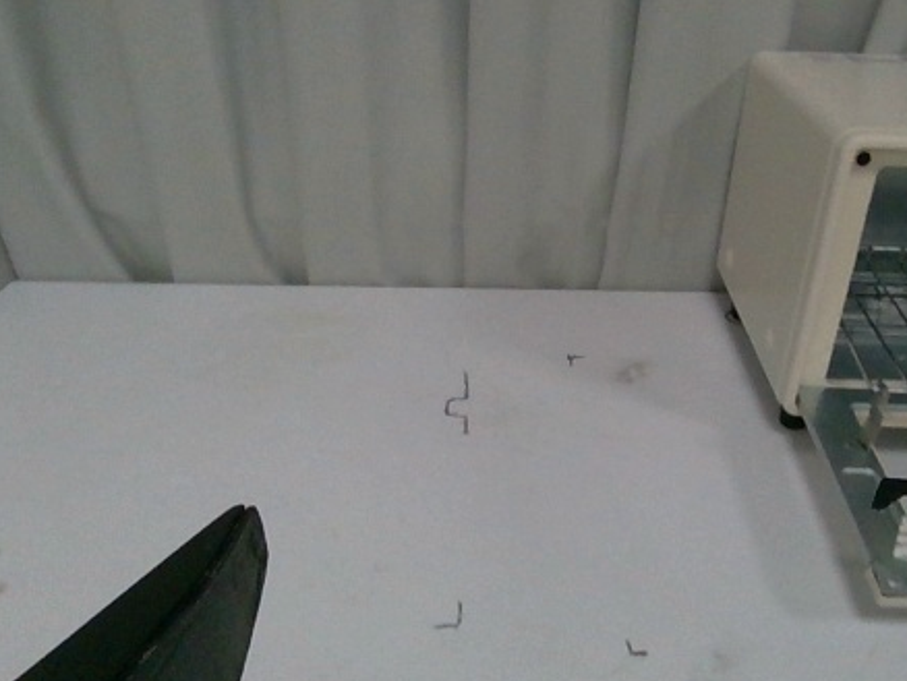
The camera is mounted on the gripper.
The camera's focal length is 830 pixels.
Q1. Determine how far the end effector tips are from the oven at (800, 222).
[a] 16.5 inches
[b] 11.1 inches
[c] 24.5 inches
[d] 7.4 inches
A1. [a] 16.5 inches

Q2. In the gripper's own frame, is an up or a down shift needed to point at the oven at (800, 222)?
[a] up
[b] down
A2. [b] down

